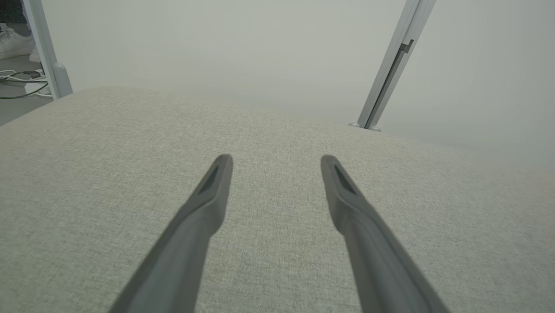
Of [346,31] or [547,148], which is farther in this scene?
[547,148]

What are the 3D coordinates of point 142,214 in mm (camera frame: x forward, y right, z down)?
(215, -121, 51)

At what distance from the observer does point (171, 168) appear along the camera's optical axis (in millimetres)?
267

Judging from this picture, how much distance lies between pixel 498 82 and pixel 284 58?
614 mm

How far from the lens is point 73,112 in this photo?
13.52 inches

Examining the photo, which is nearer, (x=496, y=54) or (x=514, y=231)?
(x=514, y=231)

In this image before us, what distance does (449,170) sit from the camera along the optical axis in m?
0.357

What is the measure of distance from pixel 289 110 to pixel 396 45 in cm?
35.0

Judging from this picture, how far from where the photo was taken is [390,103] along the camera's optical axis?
706 millimetres

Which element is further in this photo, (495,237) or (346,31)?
(346,31)

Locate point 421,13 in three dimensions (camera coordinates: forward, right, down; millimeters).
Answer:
(556, 364, -360)

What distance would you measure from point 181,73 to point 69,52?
38.4 cm

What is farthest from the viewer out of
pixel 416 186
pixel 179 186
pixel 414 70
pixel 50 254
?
pixel 414 70

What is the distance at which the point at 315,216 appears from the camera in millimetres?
239

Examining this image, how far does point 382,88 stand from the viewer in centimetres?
70.1

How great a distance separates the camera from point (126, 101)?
0.394 m

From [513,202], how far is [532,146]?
25.32 inches

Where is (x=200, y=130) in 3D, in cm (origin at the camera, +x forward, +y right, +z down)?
(34.1, -11.1, -3.8)

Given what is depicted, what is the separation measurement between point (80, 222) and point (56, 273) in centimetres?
4.4

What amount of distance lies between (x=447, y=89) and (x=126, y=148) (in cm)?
79.6

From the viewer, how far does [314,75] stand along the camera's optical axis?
677 millimetres

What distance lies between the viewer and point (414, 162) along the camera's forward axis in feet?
1.185

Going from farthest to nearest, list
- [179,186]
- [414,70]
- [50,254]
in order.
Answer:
[414,70] > [179,186] > [50,254]
